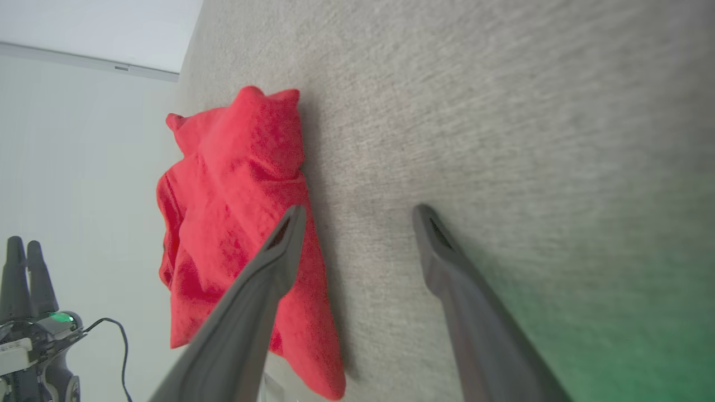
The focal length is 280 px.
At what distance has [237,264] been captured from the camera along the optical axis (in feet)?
0.525

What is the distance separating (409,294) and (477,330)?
0.130ft

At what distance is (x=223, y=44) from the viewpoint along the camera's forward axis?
235mm

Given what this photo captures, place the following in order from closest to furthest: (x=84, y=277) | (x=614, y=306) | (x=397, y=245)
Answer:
(x=614, y=306) → (x=397, y=245) → (x=84, y=277)

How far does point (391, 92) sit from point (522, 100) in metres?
0.043

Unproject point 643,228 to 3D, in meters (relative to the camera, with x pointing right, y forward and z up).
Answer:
(0.060, 0.054, -0.006)

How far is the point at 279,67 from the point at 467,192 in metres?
0.129

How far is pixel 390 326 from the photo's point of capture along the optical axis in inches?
4.39

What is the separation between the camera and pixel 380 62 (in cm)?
9.8

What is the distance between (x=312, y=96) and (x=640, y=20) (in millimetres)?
113

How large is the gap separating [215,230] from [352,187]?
9.6 cm

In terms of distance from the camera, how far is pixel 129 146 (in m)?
0.828

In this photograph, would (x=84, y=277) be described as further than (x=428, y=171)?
Yes

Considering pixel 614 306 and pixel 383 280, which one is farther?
pixel 383 280

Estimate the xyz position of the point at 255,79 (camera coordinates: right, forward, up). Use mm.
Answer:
(-67, 179, 80)

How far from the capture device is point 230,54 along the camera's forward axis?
0.722ft

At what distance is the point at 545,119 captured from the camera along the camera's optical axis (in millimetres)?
64

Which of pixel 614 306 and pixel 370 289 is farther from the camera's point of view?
pixel 370 289

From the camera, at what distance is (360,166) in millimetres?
112

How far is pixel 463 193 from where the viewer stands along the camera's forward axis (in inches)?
3.19

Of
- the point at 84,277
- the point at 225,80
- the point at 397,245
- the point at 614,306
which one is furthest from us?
the point at 84,277

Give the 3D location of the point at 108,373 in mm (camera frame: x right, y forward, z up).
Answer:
(-706, 731, -500)

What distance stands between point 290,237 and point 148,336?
0.982 metres
